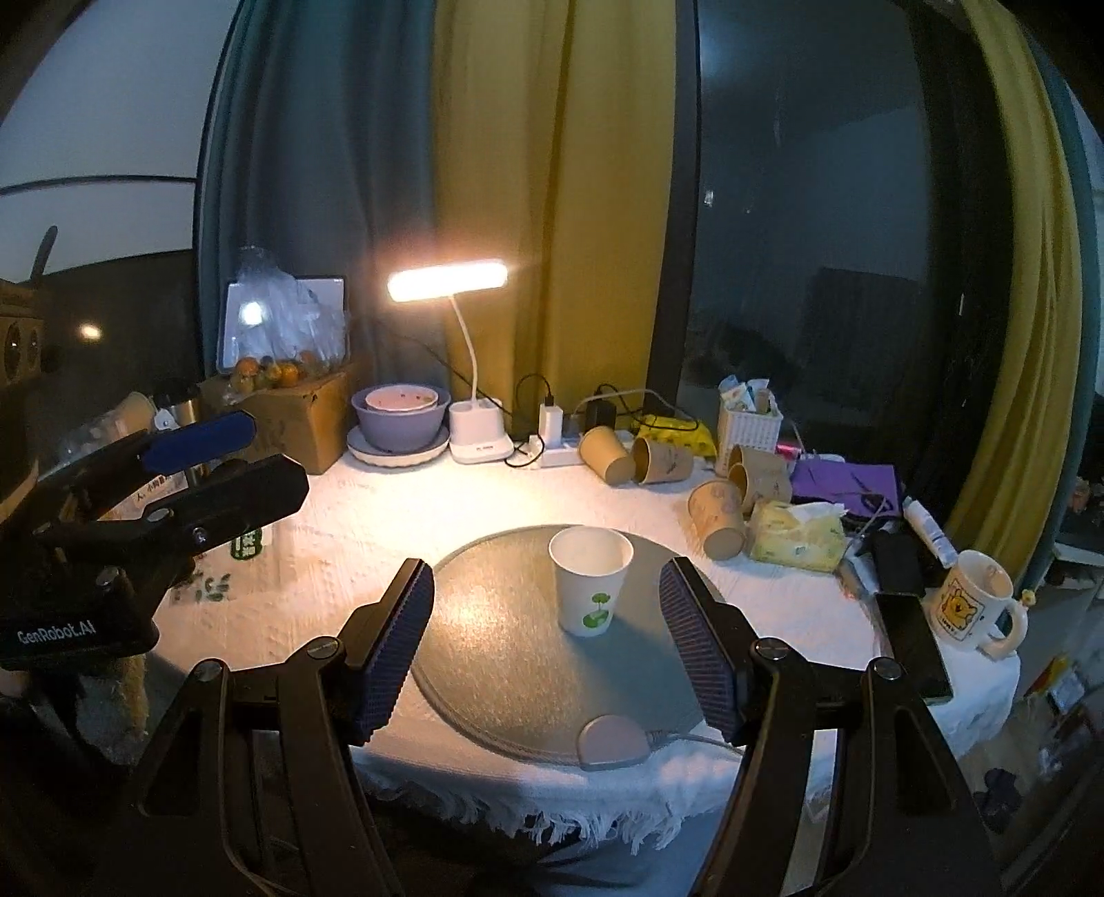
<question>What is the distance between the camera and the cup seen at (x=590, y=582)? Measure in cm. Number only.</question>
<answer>32.3</answer>
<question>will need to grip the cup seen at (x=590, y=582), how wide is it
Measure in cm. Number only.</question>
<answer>5.6</answer>
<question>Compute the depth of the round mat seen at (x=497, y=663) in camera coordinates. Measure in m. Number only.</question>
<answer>0.328</answer>
